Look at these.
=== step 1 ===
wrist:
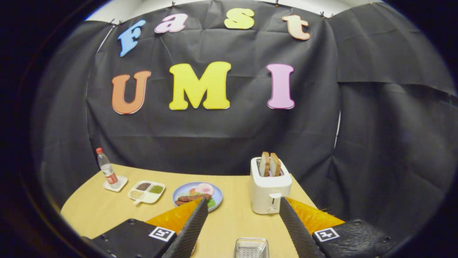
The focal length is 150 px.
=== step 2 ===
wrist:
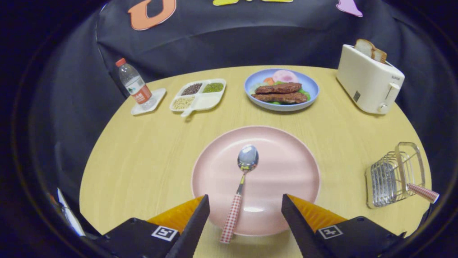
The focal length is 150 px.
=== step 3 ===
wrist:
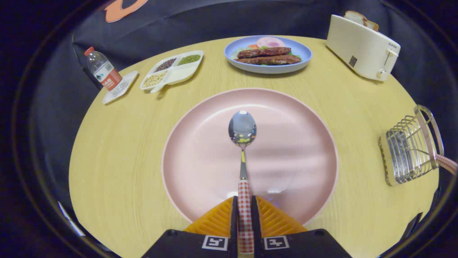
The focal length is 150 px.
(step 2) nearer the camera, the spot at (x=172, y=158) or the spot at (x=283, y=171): The spot at (x=283, y=171).
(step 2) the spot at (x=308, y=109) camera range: 31.3 cm.
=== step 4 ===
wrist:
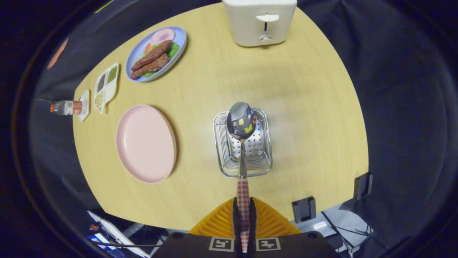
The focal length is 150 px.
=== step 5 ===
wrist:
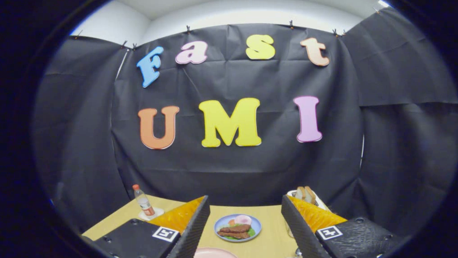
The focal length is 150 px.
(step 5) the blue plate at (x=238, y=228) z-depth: 45.8 cm.
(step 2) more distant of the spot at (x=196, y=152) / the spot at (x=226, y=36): The spot at (x=226, y=36).
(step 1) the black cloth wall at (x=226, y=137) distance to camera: 81.8 cm.
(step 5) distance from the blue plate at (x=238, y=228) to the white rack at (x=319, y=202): 34.8 cm.
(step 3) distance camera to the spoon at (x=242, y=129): 17.7 cm.
